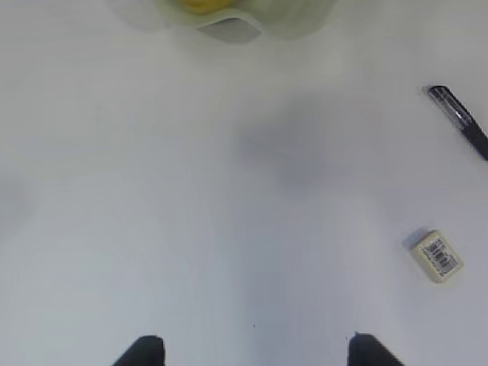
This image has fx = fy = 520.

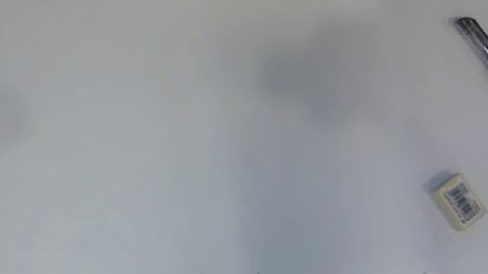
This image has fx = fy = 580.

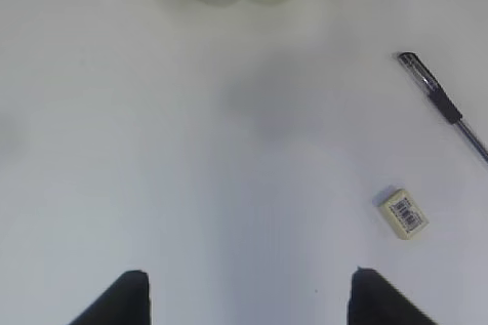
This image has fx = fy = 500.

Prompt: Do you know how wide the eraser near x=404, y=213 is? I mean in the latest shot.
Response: Maybe 3.3 cm.

